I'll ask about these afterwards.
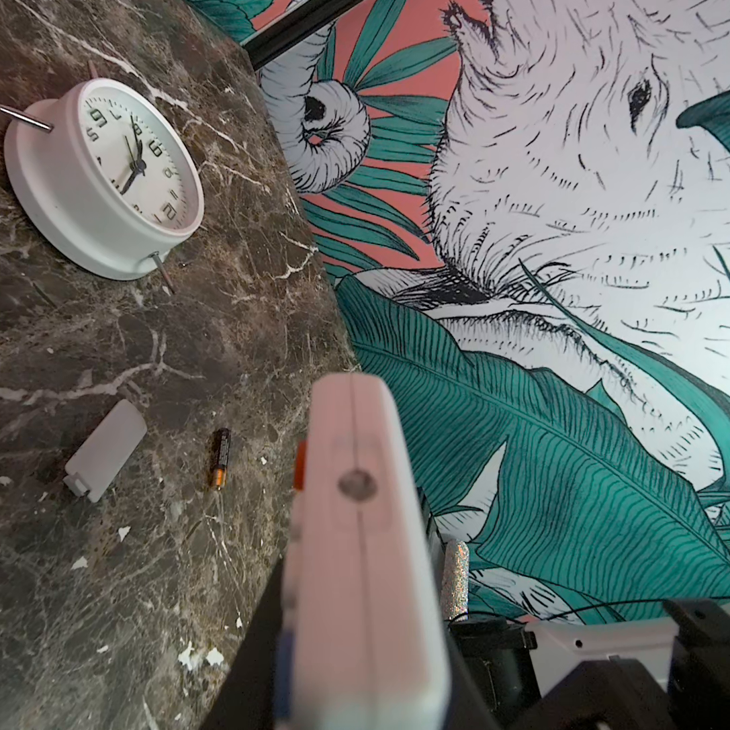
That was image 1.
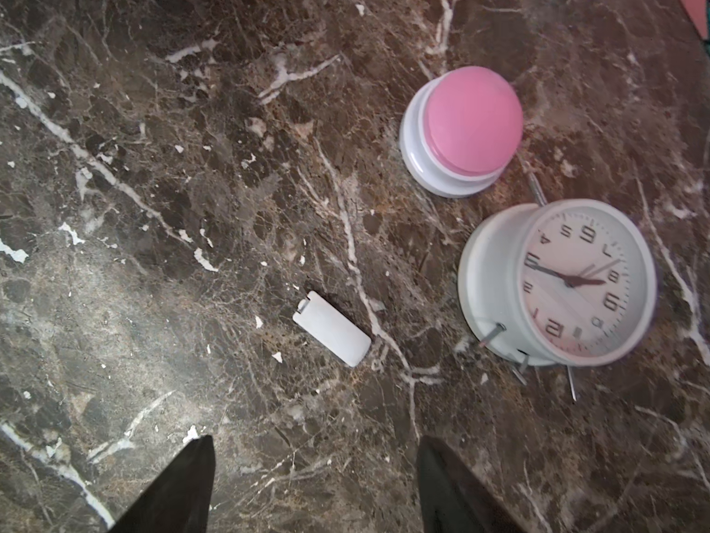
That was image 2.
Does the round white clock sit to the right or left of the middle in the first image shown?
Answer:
Left.
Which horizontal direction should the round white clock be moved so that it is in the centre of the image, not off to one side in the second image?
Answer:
Left.
